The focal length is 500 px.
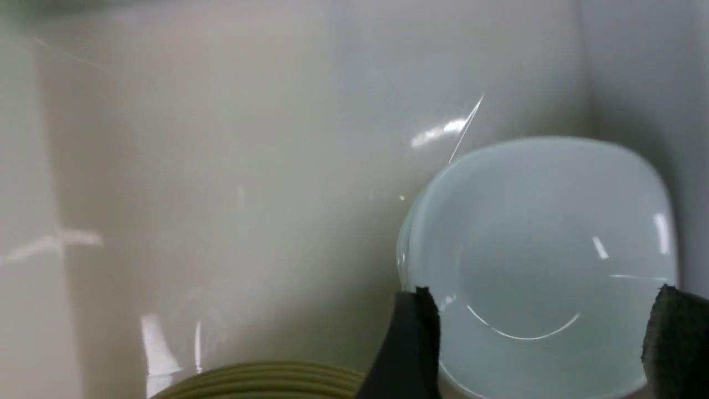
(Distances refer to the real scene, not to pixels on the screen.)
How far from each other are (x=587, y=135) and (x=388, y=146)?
0.121 m

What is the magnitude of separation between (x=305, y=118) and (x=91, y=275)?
6.13 inches

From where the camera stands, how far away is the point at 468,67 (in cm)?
30.1

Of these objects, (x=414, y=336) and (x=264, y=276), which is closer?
(x=414, y=336)

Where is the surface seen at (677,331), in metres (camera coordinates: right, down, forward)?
(0.070, 0.027, 0.109)

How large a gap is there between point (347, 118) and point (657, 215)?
0.170 m

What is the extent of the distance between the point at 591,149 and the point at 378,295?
5.62 inches

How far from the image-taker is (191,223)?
297 mm

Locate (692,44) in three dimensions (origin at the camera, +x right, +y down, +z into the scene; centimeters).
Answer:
(14.9, -7.2, 22.2)

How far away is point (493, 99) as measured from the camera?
303 millimetres

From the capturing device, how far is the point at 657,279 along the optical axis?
0.797ft

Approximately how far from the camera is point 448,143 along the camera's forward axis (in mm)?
303

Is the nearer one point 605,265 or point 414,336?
point 414,336

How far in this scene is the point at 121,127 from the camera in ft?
0.966

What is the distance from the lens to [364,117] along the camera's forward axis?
0.300 m

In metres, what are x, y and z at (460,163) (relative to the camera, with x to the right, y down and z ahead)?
(0.049, -0.020, 0.234)

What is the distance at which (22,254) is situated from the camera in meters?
0.291

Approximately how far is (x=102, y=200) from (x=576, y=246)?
0.264 m

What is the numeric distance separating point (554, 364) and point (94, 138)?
281 millimetres

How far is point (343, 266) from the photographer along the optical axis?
0.302 m
